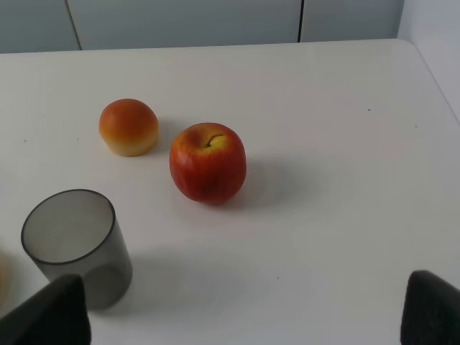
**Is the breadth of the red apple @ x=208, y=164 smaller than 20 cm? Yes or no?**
yes

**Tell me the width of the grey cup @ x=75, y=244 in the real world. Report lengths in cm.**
Probably around 6.8 cm.

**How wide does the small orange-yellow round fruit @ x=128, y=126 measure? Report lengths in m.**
I'd estimate 0.067 m.

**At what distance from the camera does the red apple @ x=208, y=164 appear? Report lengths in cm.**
41.1 cm.

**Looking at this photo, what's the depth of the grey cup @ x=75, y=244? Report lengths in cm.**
About 38.6 cm.

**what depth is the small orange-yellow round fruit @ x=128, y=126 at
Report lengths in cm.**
Its depth is about 48.3 cm.

